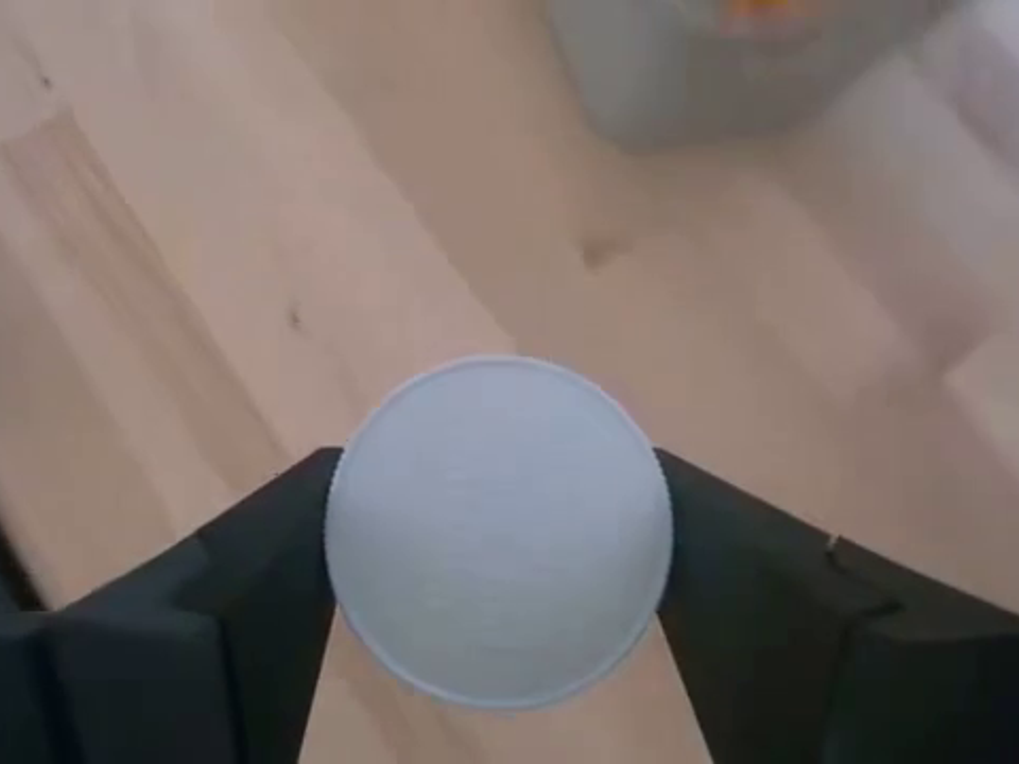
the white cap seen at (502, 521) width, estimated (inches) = 1.8
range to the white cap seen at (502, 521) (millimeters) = 90
